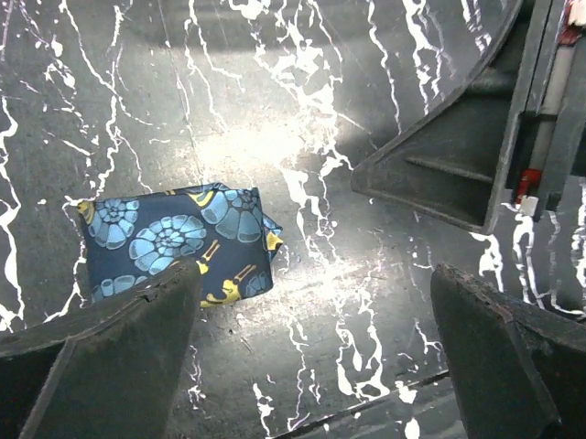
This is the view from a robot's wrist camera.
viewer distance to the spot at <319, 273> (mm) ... 303
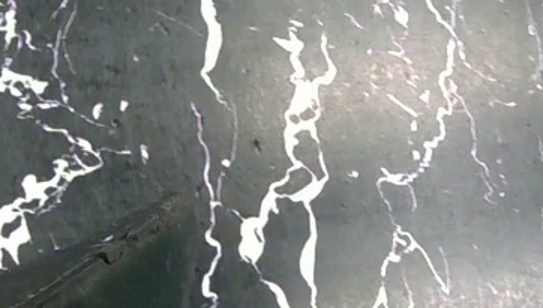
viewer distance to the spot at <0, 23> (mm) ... 319
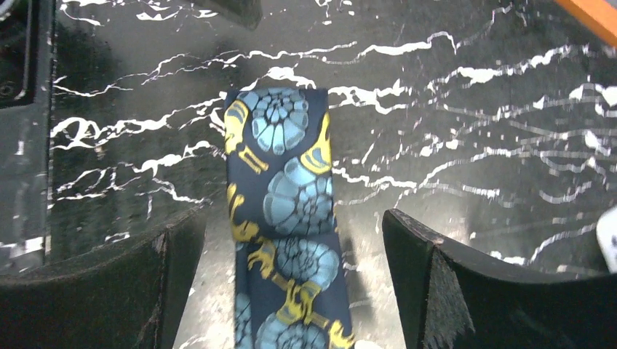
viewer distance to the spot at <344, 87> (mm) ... 254
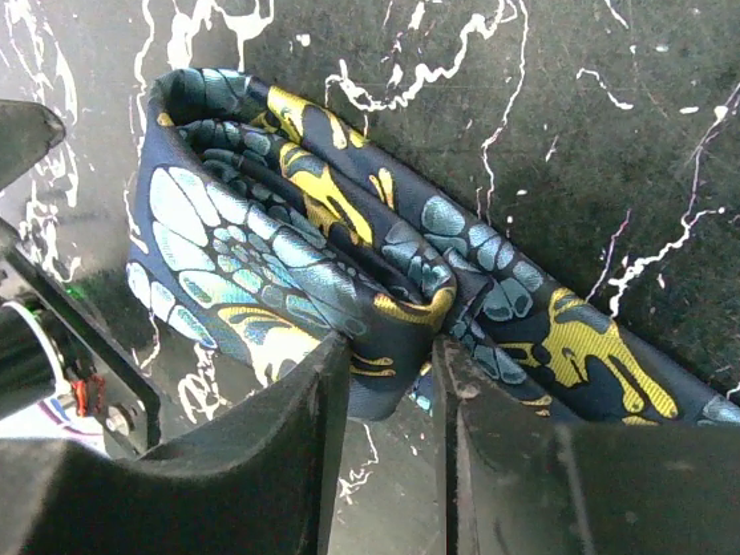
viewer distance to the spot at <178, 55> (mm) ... 196
